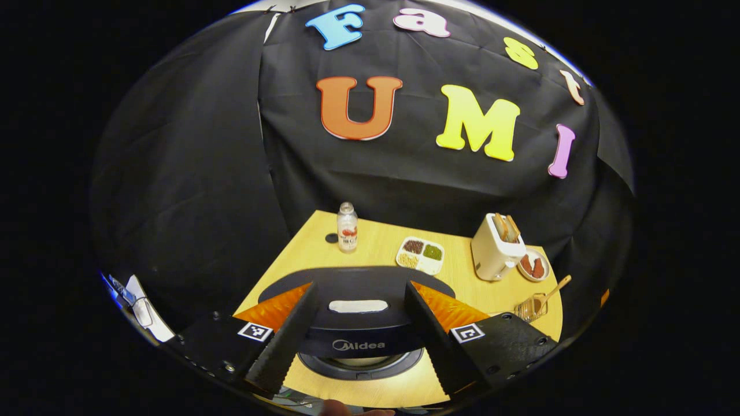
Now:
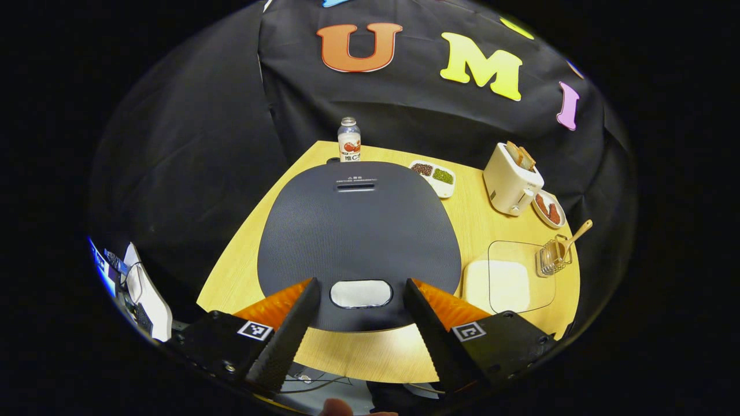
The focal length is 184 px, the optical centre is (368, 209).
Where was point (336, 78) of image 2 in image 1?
[335, 145]
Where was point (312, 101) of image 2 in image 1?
[311, 168]
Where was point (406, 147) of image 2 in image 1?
[399, 220]
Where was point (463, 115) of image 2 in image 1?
[456, 184]
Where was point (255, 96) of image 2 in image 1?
[256, 156]
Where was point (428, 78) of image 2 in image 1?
[424, 146]
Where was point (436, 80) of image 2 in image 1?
[431, 148]
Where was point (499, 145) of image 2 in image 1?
[488, 217]
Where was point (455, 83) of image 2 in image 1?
[450, 151]
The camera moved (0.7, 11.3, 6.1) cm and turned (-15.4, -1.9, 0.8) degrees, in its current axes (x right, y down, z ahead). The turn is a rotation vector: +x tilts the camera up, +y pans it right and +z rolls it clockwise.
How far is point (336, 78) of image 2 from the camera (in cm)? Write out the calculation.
Match in image 1: (335, 145)
Lens distortion: too large to triangulate
Estimated depth ≈ 51.2 cm
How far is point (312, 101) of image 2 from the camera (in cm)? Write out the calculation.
Match in image 1: (311, 168)
Lens distortion: too large to triangulate
Estimated depth ≈ 59.1 cm
